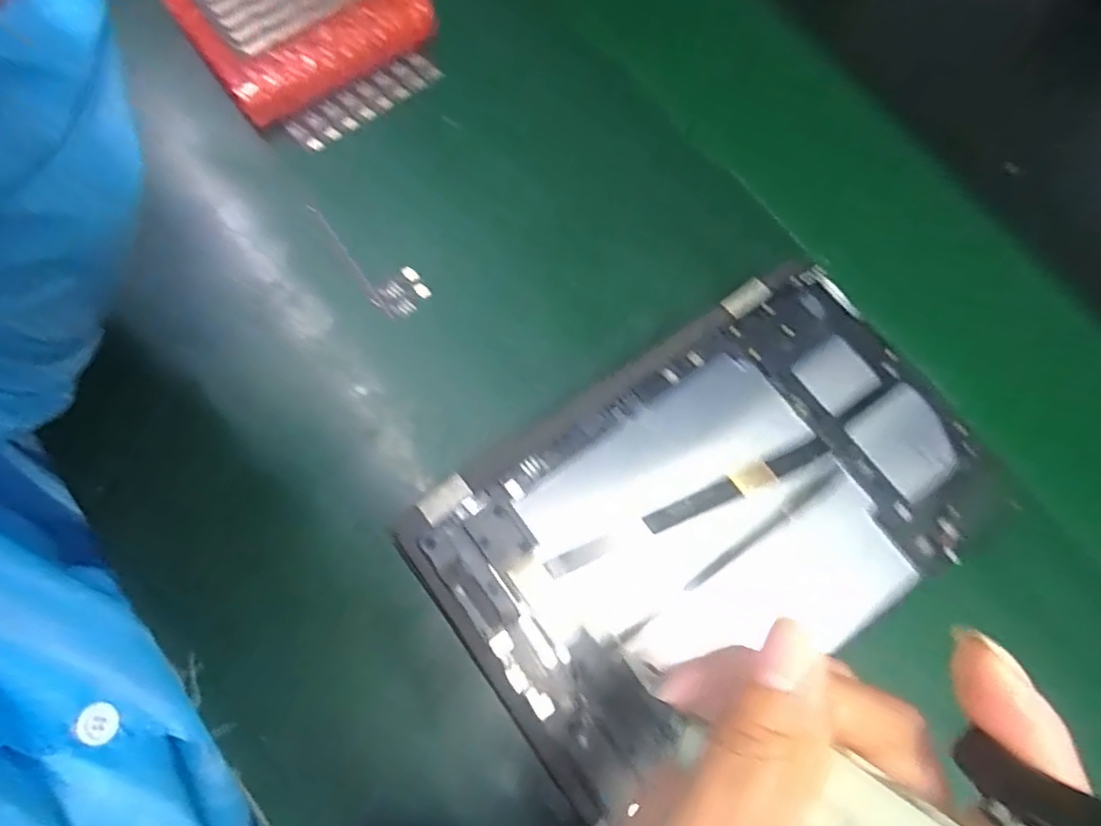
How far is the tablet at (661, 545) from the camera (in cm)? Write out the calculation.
Edge pixels: (481, 675), (917, 373)
Actual size: about 24.3 cm
Size in pixels = sqrt((917 - 481)^2 + (675 - 373)^2) = 530 px
Focal length: about 640 px
Depth = focal length * actual size / size in pixels = 640 * 24.3 / 530 = 29.3 cm
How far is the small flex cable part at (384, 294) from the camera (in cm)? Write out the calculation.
Edge pixels: (310, 215), (430, 289)
Actual size: about 7.7 cm
Size in pixels = sqrt((430 - 310)^2 + (289 - 215)^2) = 141 px
Depth = focal length * actual size / size in pixels = 640 * 7.7 / 141 = 35.0 cm
